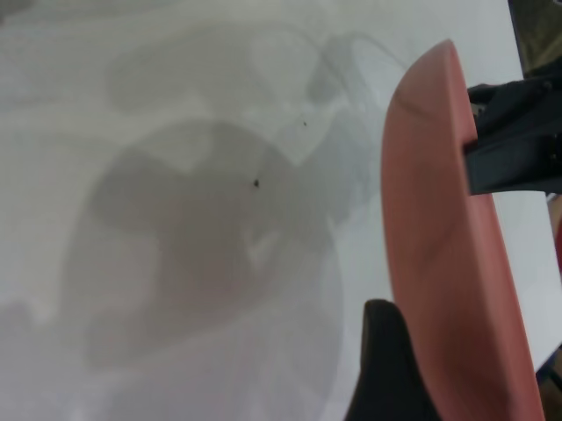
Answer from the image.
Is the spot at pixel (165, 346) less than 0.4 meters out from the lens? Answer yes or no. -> yes
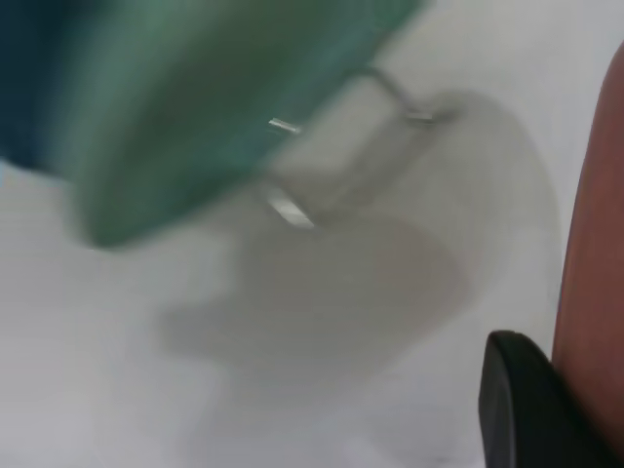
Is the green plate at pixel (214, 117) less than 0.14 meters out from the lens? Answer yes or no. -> no
